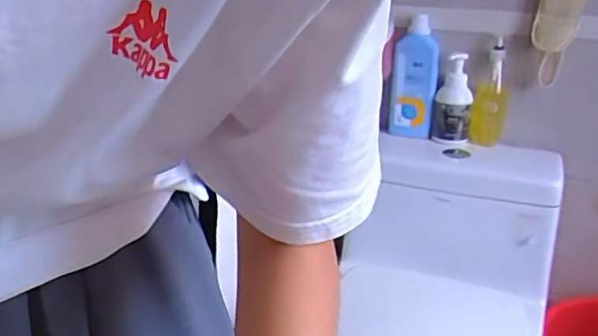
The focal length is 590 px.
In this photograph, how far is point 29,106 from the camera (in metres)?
0.277

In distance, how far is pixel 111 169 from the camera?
1.072 feet

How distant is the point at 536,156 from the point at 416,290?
0.384 metres

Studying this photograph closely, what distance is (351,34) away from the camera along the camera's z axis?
248mm

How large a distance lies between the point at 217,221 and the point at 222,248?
0.035 meters

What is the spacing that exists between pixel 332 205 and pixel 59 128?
149 mm

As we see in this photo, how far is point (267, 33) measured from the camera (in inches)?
10.15

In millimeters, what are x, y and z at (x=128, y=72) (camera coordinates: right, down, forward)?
(-81, -45, 280)

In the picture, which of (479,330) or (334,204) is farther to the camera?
(479,330)

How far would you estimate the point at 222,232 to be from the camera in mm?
545

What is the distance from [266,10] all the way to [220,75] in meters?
0.043

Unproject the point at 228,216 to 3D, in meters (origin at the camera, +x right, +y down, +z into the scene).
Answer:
(-0.063, 0.044, 0.530)

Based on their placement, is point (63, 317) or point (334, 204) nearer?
point (334, 204)

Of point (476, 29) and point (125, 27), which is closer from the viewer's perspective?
point (125, 27)

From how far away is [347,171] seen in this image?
0.315 m

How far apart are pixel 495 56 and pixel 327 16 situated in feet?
3.551

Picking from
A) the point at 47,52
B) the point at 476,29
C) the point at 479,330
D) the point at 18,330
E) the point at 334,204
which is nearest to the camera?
the point at 47,52

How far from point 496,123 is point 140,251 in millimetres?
971

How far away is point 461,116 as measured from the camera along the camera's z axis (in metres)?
1.264

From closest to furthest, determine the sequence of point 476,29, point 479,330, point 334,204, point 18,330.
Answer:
point 334,204, point 18,330, point 479,330, point 476,29

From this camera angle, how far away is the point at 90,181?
329mm

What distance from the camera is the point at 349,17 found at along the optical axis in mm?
247

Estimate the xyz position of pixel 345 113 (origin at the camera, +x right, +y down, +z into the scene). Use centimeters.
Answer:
(2.2, -2.6, 28.2)
